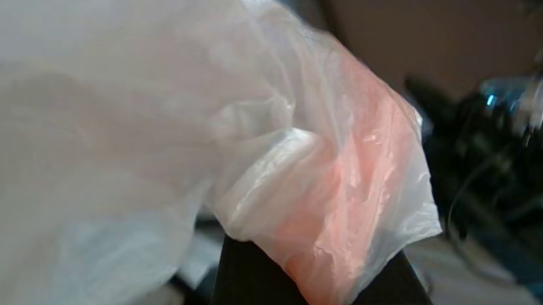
relative depth point [445, 35] wrt point [509, 6] = 137 mm
relative depth point [457, 60] wrt point [521, 26] = 148 mm
line length point [521, 26] to point [509, 6] = 60 mm
